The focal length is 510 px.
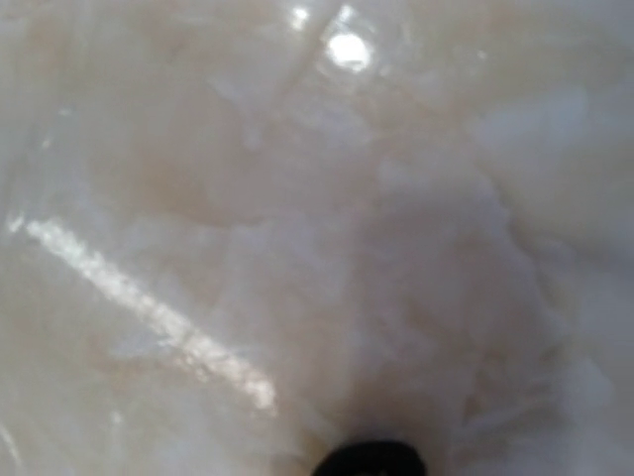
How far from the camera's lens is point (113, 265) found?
0.11 metres

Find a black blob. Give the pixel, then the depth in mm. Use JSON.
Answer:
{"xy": [369, 461], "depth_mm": 101}

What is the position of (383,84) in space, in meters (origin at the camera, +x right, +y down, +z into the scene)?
(0.014, -0.030, 0.096)

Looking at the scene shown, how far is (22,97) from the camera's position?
10.9cm

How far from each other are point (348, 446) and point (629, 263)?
71 mm

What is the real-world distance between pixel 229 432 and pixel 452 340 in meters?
0.05

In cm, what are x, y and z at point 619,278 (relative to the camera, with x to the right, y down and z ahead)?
(6.2, 0.8, 9.3)

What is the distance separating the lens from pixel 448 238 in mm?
98

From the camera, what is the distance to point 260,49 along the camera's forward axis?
0.324ft

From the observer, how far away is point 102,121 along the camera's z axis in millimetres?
106

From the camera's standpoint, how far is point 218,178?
10.4cm

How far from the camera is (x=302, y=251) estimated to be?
10.3 cm

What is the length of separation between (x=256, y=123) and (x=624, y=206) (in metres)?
0.08

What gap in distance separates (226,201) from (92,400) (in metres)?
0.06

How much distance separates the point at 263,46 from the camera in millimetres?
99
